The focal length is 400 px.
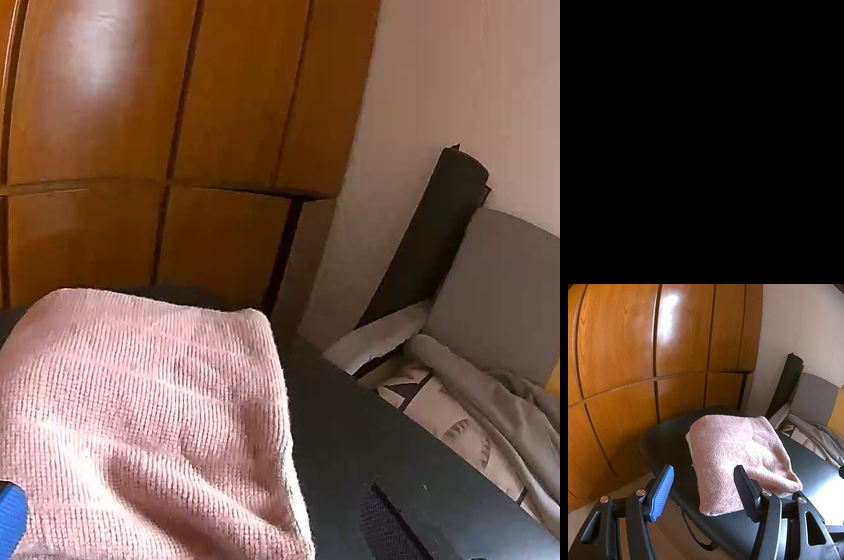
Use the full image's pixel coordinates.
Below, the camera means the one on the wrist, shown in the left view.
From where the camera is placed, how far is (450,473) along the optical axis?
43.9 centimetres

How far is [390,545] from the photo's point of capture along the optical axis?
8.1 centimetres

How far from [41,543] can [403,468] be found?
0.406 meters

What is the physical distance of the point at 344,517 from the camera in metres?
0.329

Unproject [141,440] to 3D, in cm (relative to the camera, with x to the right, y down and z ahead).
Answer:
(-7.8, 9.1, 20.4)

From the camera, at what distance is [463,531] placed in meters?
0.349

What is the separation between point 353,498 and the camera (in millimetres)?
356

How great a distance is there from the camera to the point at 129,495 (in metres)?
0.176

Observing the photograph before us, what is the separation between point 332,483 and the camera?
0.367 meters

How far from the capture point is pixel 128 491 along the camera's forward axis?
17.7cm

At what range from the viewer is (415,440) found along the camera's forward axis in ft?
1.580

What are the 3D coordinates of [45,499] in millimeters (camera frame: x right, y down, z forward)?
(-110, 104, 146)

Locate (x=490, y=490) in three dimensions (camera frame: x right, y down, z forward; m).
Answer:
(0.300, 0.252, 0.427)
